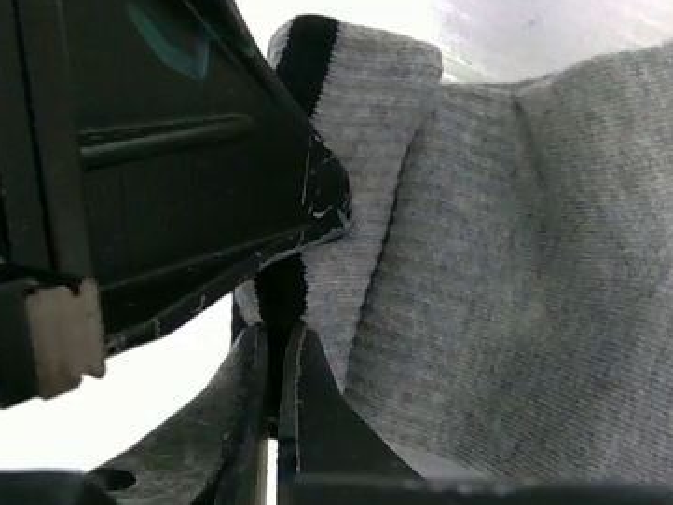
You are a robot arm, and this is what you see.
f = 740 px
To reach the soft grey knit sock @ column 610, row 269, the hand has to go right.
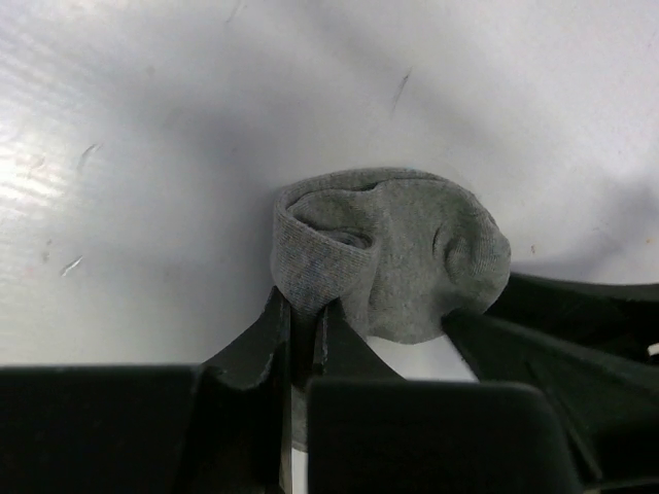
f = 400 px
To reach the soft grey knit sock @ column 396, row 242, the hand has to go right.
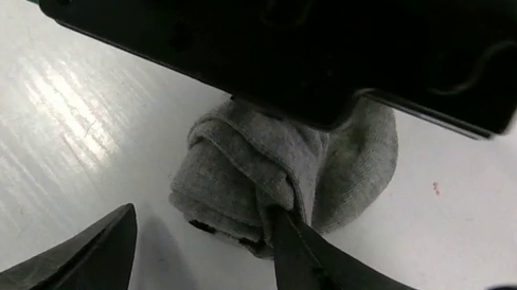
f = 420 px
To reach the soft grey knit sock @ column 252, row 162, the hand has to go right.
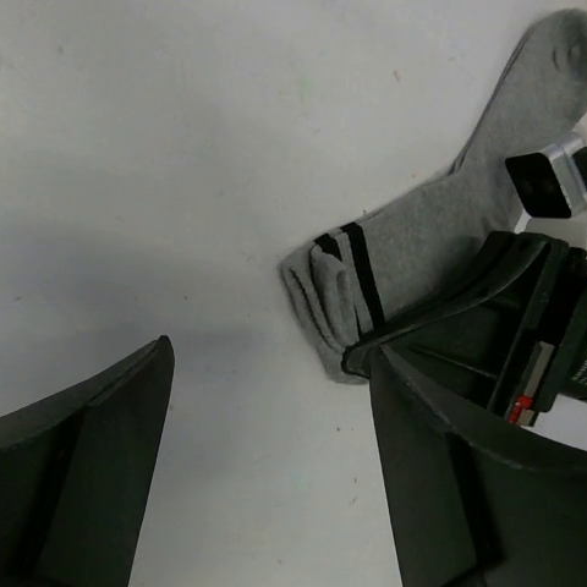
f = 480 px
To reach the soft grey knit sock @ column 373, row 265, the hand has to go right.
